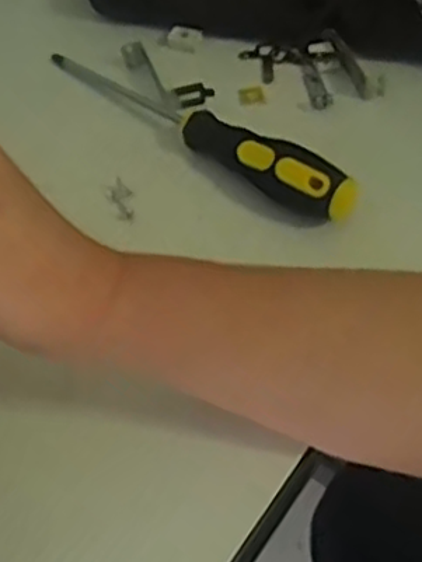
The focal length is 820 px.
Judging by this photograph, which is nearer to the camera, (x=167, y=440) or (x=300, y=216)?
(x=167, y=440)

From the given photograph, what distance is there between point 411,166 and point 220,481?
20.8 cm

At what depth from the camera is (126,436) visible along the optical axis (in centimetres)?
36.4

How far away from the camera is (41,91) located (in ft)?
1.654

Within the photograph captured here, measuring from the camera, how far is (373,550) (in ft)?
1.928

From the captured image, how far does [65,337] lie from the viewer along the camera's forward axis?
0.929 ft

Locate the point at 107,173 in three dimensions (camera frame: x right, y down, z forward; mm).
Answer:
(-57, -60, 452)

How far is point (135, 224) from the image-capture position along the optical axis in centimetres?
42.8

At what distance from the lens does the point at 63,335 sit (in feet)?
0.927

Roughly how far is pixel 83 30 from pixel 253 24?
111 mm

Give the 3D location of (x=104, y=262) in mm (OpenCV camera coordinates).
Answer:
(-37, -7, 292)

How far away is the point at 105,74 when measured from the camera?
0.494 m

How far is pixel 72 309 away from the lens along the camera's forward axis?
280mm

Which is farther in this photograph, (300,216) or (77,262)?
(300,216)

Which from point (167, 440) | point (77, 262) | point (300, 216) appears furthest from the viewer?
point (300, 216)

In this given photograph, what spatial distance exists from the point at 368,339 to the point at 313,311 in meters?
0.022

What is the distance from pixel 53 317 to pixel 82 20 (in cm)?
31.1

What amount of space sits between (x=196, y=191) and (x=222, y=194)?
0.047 ft

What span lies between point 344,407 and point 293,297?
44 millimetres

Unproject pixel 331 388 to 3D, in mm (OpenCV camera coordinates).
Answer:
(44, 38, 301)

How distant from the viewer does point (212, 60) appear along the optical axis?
19.57 inches

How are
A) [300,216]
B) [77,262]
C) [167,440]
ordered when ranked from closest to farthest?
1. [77,262]
2. [167,440]
3. [300,216]
